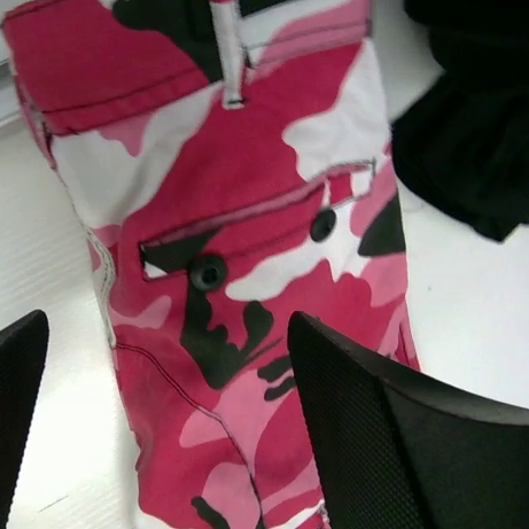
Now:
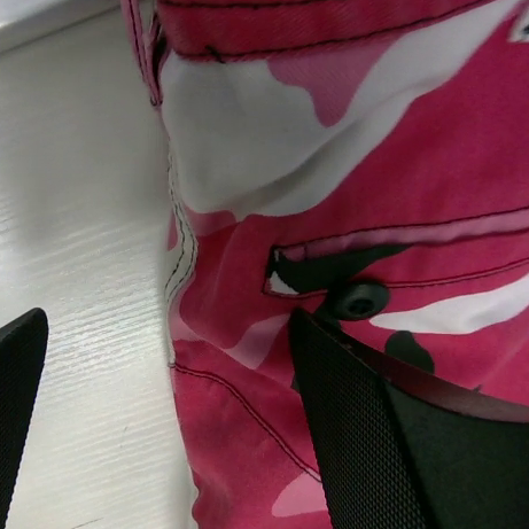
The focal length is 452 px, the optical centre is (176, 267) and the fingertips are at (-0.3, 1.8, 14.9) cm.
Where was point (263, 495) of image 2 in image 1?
[172, 431]
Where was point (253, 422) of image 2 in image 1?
[162, 378]
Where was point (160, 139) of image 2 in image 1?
[63, 189]
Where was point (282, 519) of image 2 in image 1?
[187, 449]
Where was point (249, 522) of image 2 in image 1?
[165, 454]
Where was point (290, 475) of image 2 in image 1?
[187, 413]
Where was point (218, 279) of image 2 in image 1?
[120, 275]
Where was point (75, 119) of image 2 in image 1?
[11, 191]
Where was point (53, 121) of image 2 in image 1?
out of view
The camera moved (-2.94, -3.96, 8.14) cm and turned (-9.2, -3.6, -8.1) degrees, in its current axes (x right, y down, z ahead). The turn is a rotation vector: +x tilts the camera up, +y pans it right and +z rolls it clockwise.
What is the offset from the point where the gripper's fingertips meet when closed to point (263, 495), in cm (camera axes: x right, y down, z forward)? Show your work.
In image 1: (172, 431)
Lens distortion: small
Corrected for the turn = (172, 431) rotated by (9.2, 3.6, 8.1) degrees = (183, 353)
Disparity in y = 353 - 495 = -142 px
Pixels from centre = 353 - 267 = 86 px
Depth = (focal length · move down - pixels from centre · move ahead) / disparity = (452 · (-3.96) - 86 · 8.14) / (-142) = (-1789.92 - 700.04) / (-142) = -2489.96 / (-142) = 17.5 cm
Right of the camera = (x - centre x) · depth / focal length = (263 - 176) · 17.5 / 452 = 3.4 cm
Down from the camera = (y - centre y) · depth / focal length = (495 - 267) · 17.5 / 452 = 8.8 cm
From the fingertips = (right, down, depth) - fingertips = (3.4, 8.8, 17.5) - (-0.3, 1.8, 14.9) = (3.7, 7.0, 2.6) cm
Is that point where the fingertips would close? no
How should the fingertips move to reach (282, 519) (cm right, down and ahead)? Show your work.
In image 1: (187, 449)
Lens distortion: small
Corrected for the turn = (187, 449) rotated by (9.2, 3.6, 8.1) degrees = (195, 371)
Disparity in y = 371 - 519 = -148 px
Pixels from centre = 371 - 267 = 104 px
Depth = (focal length · move down - pixels from centre · move ahead) / disparity = (452 · (-3.96) - 104 · 8.14) / (-148) = (-1789.92 - 846.56) / (-148) = -2636.48 / (-148) = 17.8 cm
Right of the camera = (x - centre x) · depth / focal length = (282 - 176) · 17.8 / 452 = 4.2 cm
Down from the camera = (y - centre y) · depth / focal length = (519 - 267) · 17.8 / 452 = 9.9 cm
From the fingertips = (right, down, depth) - fingertips = (4.2, 9.9, 17.8) - (-0.3, 1.8, 14.9) = (4.5, 8.1, 2.9) cm
Is that point where the fingertips would close? no
